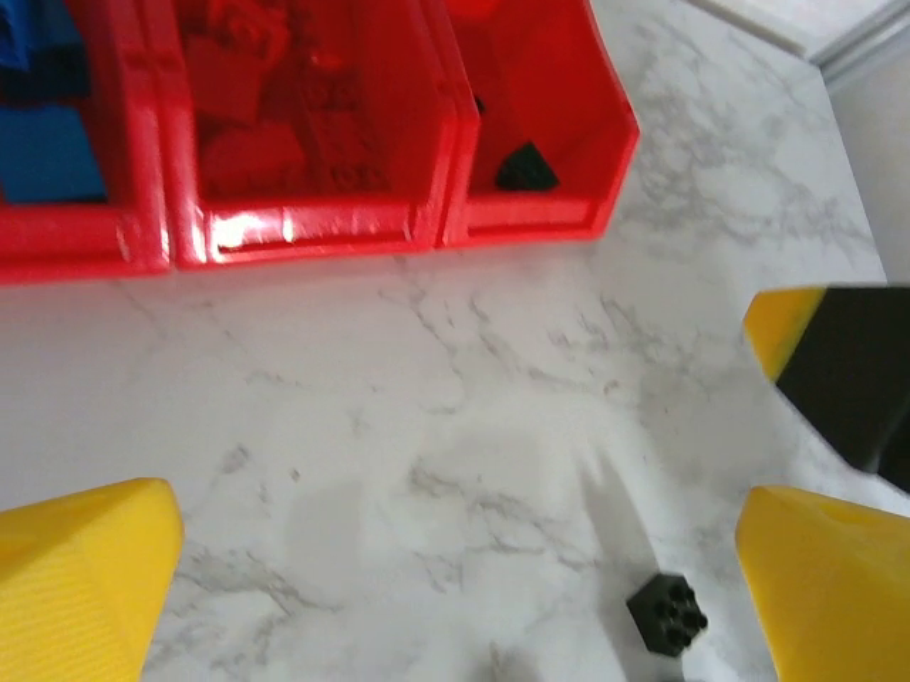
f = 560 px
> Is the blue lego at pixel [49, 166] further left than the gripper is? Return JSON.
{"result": true}
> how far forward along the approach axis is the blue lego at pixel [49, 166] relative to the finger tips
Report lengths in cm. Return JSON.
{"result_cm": 13.9}
